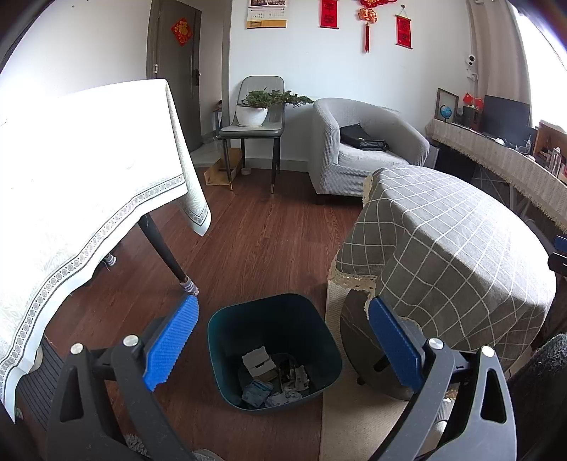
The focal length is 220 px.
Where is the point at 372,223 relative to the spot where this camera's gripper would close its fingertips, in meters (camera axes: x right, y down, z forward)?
(0.153, -0.054, 0.214)

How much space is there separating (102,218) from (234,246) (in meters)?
0.742

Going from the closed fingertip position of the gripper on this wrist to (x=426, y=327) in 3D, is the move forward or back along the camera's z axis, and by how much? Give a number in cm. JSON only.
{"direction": "forward", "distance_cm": 11.1}

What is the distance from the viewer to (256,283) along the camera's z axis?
83.7cm

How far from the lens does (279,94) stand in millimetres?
1295

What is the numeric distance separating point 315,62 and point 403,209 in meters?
1.631

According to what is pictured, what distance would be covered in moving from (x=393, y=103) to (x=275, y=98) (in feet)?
3.176

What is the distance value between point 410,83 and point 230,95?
149.8cm

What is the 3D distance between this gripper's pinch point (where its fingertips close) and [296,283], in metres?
0.731

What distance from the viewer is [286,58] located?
127.8 cm

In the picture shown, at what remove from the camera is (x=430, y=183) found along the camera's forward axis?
0.395 metres

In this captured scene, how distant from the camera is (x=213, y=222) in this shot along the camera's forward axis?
1.163 meters

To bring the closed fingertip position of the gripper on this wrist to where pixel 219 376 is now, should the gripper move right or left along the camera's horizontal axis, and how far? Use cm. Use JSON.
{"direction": "left", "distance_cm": 11.5}

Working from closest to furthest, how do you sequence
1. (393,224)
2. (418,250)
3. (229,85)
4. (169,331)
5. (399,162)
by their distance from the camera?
1. (169,331)
2. (418,250)
3. (393,224)
4. (399,162)
5. (229,85)

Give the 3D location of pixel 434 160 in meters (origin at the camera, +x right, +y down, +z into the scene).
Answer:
(1.204, -0.591, 1.333)

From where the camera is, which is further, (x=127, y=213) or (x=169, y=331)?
(x=127, y=213)

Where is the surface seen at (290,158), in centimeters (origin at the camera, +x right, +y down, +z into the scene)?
(7.5, -64.2, 175.5)

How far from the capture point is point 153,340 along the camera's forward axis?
0.221 ft

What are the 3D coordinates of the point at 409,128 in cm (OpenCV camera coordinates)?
(82.0, -68.4, 110.7)

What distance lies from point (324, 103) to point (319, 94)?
259mm

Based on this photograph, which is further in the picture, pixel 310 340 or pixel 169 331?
pixel 310 340

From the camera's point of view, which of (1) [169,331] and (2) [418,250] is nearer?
(1) [169,331]

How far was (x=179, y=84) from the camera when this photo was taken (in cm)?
183.1

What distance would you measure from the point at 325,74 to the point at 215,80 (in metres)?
1.564

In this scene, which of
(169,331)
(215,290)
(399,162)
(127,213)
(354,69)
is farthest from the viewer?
(354,69)

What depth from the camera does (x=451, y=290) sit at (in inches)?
8.12

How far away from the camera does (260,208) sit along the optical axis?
1304mm
